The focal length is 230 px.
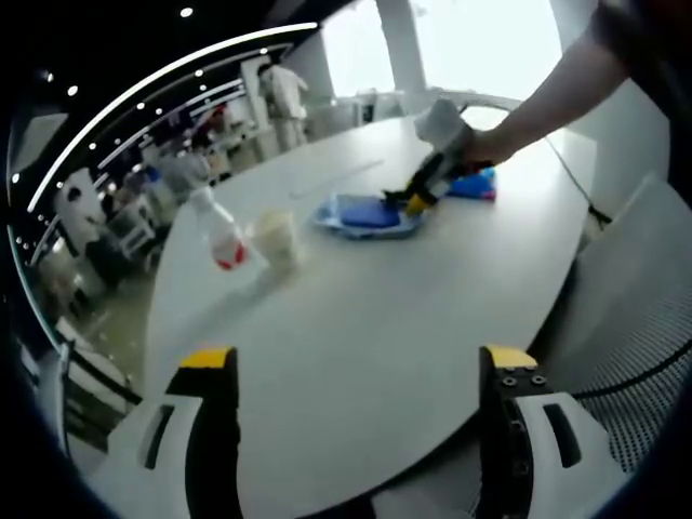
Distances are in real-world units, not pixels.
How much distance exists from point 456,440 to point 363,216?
0.366m

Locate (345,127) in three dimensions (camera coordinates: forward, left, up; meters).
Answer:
(1.755, 0.082, 1.100)

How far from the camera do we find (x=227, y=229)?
0.268 m

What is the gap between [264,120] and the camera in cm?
429.4

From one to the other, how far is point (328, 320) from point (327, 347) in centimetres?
3.8

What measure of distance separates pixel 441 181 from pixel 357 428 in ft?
1.125

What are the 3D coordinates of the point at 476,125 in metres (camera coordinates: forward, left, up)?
(0.886, -0.597, 0.637)

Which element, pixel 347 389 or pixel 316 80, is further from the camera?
pixel 316 80

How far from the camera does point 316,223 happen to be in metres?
0.422

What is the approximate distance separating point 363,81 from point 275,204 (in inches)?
142.06

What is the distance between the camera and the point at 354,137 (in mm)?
975

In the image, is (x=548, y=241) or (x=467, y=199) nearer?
(x=548, y=241)

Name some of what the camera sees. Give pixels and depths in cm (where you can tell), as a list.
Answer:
- clear water bottle (220, 229)
- white round table (357, 357): 23.3 cm
- paper cup (275, 236): 31.1 cm

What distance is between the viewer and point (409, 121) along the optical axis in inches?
44.29

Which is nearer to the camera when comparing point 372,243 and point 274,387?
point 274,387

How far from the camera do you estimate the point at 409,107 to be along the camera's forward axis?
1.352m

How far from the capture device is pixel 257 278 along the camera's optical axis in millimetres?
361

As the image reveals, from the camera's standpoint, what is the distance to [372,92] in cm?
242.1
